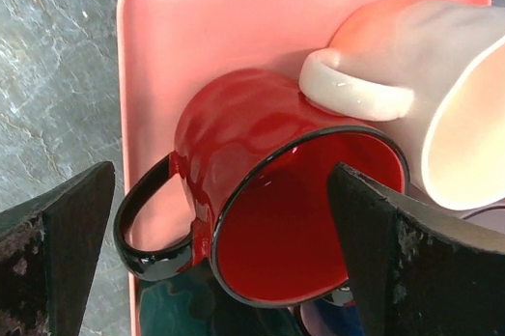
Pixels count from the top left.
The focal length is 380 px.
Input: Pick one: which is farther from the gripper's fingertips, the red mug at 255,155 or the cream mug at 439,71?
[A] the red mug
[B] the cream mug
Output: [B] the cream mug
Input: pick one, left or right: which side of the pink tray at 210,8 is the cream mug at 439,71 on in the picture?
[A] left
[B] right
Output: [B] right
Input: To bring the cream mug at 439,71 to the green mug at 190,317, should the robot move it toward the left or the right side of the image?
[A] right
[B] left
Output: [B] left
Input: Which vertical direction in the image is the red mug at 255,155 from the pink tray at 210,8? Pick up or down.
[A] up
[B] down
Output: [B] down
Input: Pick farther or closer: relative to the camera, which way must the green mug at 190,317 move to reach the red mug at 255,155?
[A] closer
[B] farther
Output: [A] closer
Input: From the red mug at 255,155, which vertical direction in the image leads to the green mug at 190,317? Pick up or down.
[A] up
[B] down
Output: [B] down
